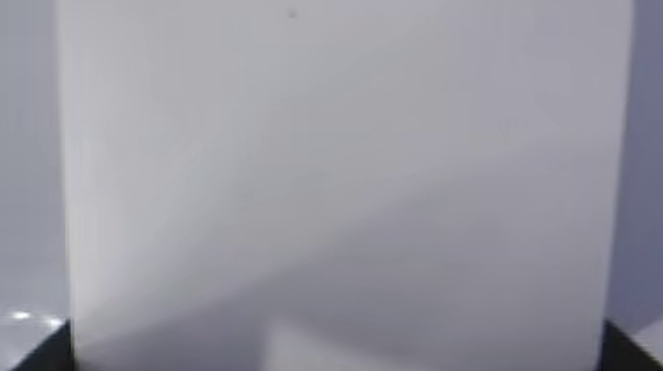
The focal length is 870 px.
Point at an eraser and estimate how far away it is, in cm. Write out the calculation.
Location: (343, 145)
Edges: (69, 250), (609, 250)
Size in pixels = 609 - 69 = 540 px
Physical size: about 6.0 cm
Distance from the camera = focal length * physical size / size in pixels = 870 * 6.0 / 540 = 9.7 cm
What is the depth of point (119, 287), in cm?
9.8
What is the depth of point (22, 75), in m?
0.129
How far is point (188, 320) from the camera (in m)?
0.099
